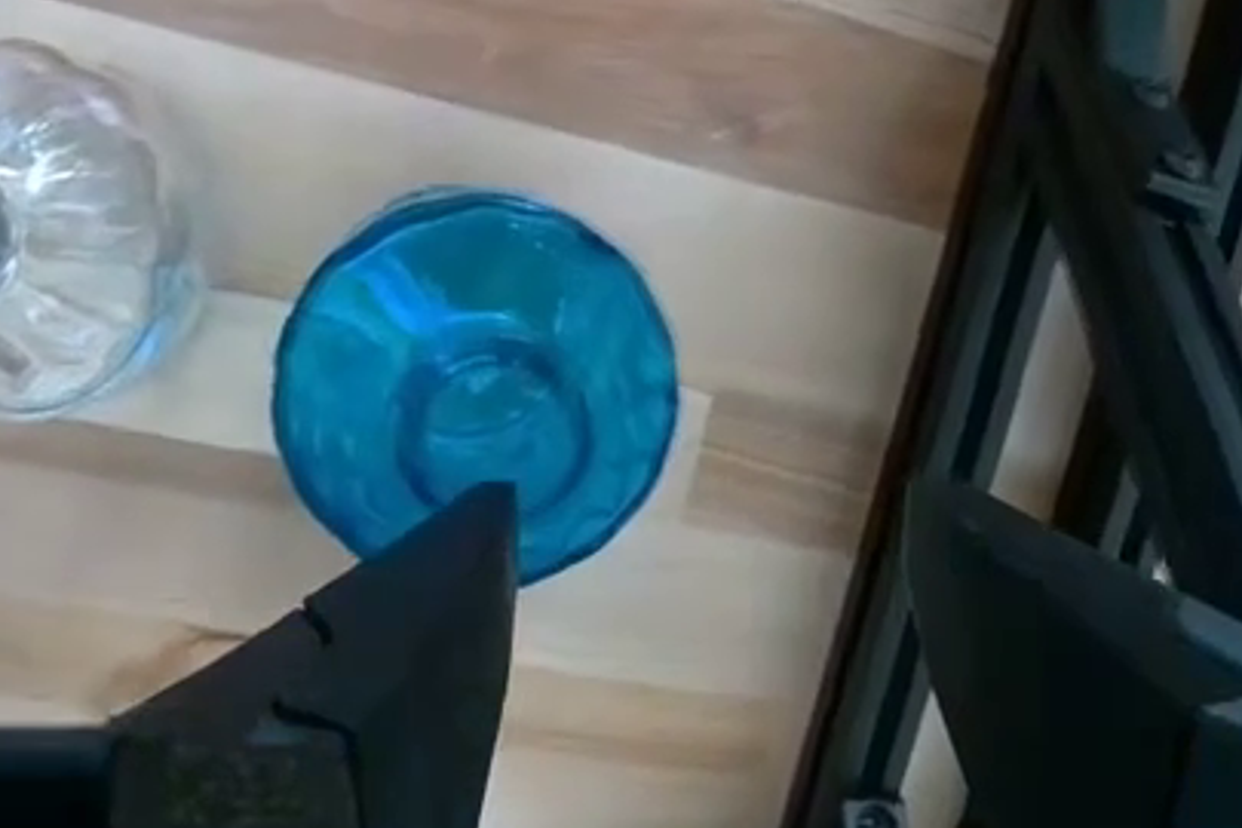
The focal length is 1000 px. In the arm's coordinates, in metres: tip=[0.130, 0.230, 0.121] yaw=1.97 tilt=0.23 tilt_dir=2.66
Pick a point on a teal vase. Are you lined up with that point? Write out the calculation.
Teal vase: pixel (483, 403)
Where the gripper would land: (638, 409)
Gap right in the image ≈ -0.023 m
Gap up in the image ≈ 0.002 m
Image right, in the arm's axes = (cos(yaw), sin(yaw)) = (cos(1.97), sin(1.97)) = (-0.389, 0.921)
Image up, in the arm's axes = (-sin(yaw), cos(yaw)) = (-0.921, -0.389)
Move = gap right · image right + gap up · image up = -0.023 · (-0.389, 0.921) + 0.002 · (-0.921, -0.389) = (0.007, -0.022) m
New position = tip + move = (0.130, 0.230) + (0.007, -0.022) = (0.137, 0.208) m
Distance to move = √(0.007² + (-0.022)²) = 0.023 m
Lined up (within 0.02 m)? 0.023 ≥ 0.02, so no
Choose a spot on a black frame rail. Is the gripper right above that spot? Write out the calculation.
Black frame rail: pixel (1151, 317)
Where the gripper would land: (638, 409)
Gap right in the image ≈ 0.100 m
Gap up in the image ≈ 0.009 m
Image right, in the arm's axes = (cos(yaw), sin(yaw)) = (cos(1.97), sin(1.97)) = (-0.389, 0.921)
Image up, in the arm's axes = (-sin(yaw), cos(yaw)) = (-0.921, -0.389)
Move = gap right · image right + gap up · image up = 0.100 · (-0.389, 0.921) + 0.009 · (-0.921, -0.389) = (-0.047, 0.089) m
New position = tip + move = (0.130, 0.230) + (-0.047, 0.089) = (0.083, 0.319) m
Distance to move = √((-0.047)² + 0.089²) = 0.101 m
Lined up (within 0.02 m)? 0.101 ≥ 0.02, so no
